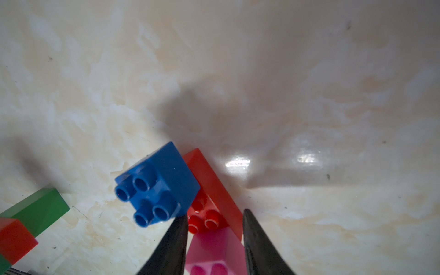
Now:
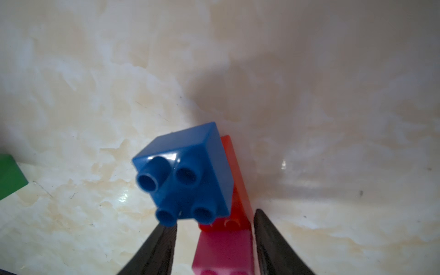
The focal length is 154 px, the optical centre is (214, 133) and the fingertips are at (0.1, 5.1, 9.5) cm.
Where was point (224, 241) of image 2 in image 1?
[209, 240]
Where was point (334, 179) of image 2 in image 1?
[298, 166]
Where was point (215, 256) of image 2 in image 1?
[199, 251]
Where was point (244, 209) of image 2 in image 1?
[219, 208]
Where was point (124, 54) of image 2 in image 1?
[109, 98]
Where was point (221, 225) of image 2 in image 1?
[203, 226]
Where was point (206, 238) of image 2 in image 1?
[196, 239]
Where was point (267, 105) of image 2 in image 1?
[218, 113]
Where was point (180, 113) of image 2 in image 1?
[156, 133]
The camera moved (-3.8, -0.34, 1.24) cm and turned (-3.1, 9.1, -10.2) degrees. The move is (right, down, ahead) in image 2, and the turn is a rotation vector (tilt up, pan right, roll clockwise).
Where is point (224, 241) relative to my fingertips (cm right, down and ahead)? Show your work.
In image 1: (209, 240)
Lens distortion: small
Corrected for the turn = (209, 240) rotated by (3.1, -9.1, 10.2) degrees = (167, 226)
Disparity in x = 167 - 224 = -57 px
Pixels from centre = 167 - 214 = -47 px
Depth = (focal length × move right - pixels from centre × move ahead) / disparity = (154 × (-3.8) - (-47) × 1.24) / (-57) = (-585.2 - (-58.28)) / (-57) = -526.92 / (-57) = 9.2 cm
Right of the camera ≈ 0.6 cm
Down from the camera ≈ 6.1 cm
Offset = (right, down, depth) - fingertips = (0.6, 6.1, 9.2) - (0.1, 5.1, 9.5) = (0.5, 1.0, -0.3) cm
Is that point where the fingertips would close? yes
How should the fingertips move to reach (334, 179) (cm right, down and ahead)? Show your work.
In image 1: (298, 166)
Lens distortion: small
Corrected for the turn = (298, 166) rotated by (3.1, -9.1, 10.2) degrees = (262, 167)
Disparity in x = 262 - 334 = -72 px
Pixels from centre = 262 - 214 = 48 px
Depth = (focal length × move right - pixels from centre × move ahead) / disparity = (154 × (-3.8) - 48 × 1.24) / (-72) = (-585.2 - 59.52) / (-72) = -644.72 / (-72) = 9.0 cm
Right of the camera ≈ 7.0 cm
Down from the camera ≈ 2.5 cm
Offset = (right, down, depth) - fingertips = (7.0, 2.5, 9.0) - (0.1, 5.1, 9.5) = (6.9, -2.6, -0.5) cm
Is that point where the fingertips would close? no
